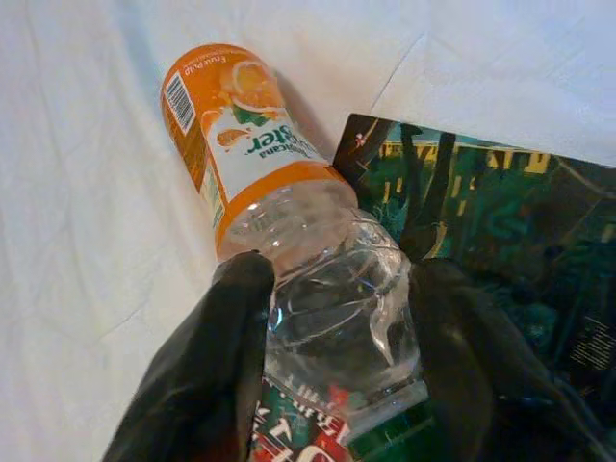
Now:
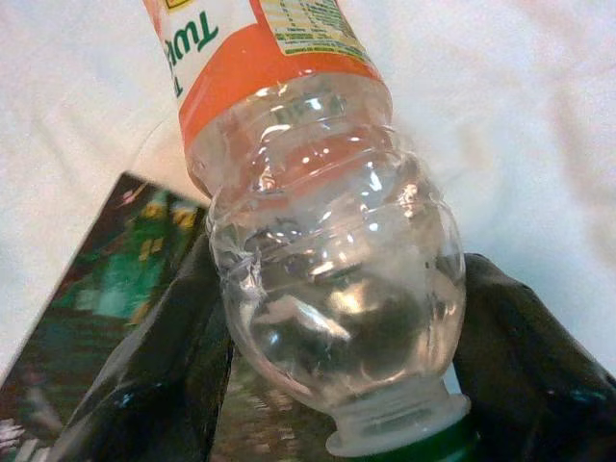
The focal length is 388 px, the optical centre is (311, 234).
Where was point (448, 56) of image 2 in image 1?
out of view
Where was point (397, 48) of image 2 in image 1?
out of view
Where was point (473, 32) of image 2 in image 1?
out of view
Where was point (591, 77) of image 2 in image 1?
out of view
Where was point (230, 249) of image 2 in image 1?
moved
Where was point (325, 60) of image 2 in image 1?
moved
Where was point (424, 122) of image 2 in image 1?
out of view
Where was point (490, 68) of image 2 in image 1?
out of view
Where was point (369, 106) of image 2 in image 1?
moved
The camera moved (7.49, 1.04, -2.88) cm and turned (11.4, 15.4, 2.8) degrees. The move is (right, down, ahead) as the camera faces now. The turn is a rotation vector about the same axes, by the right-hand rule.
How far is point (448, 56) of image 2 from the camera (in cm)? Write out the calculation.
In image 1: out of view, so can't triangulate
Depth ≈ 17.7 cm
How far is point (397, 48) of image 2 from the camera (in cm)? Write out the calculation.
In image 1: out of view, so can't triangulate
Depth ≈ 18.6 cm
